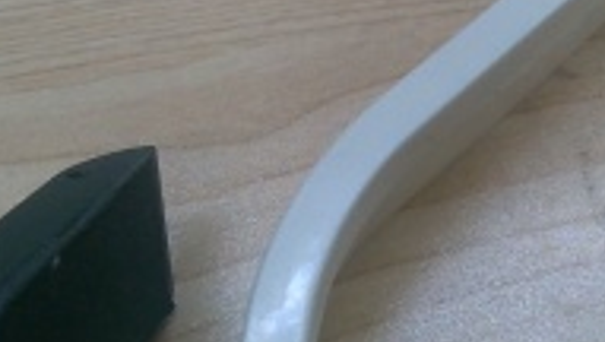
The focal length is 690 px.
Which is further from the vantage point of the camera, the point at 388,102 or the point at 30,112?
the point at 30,112

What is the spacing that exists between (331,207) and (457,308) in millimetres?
29

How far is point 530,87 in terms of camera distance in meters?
0.109

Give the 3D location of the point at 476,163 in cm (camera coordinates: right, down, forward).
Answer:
(2.8, -0.1, 10.6)

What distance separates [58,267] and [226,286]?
3.8 centimetres

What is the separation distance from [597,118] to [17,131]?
9.4 centimetres

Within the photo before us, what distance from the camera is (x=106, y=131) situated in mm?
117

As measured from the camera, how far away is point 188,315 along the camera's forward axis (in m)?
0.103

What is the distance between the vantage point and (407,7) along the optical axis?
0.120m

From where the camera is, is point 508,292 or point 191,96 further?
point 191,96

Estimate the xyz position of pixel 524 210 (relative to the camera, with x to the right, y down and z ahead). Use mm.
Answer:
(34, 6, 102)

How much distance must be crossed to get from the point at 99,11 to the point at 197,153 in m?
0.035

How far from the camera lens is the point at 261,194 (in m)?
0.109

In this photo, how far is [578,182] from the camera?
0.102 m

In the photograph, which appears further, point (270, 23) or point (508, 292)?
point (270, 23)

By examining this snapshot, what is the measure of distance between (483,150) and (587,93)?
0.021m

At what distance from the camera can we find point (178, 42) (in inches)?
4.82

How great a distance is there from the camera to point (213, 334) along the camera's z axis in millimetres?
101

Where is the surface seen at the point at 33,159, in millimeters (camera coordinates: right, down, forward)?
(-42, -2, 116)

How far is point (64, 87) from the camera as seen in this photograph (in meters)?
0.121
